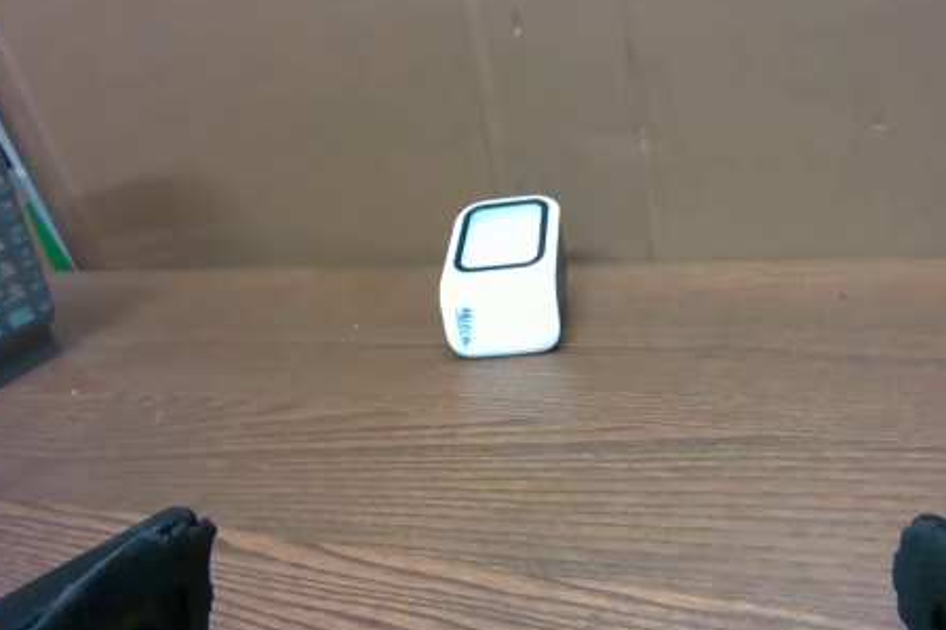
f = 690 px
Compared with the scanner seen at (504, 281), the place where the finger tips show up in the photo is lower.
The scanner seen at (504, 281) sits 42cm from the gripper's fingertips.
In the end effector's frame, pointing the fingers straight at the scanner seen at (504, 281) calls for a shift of 5cm left and 13cm down.
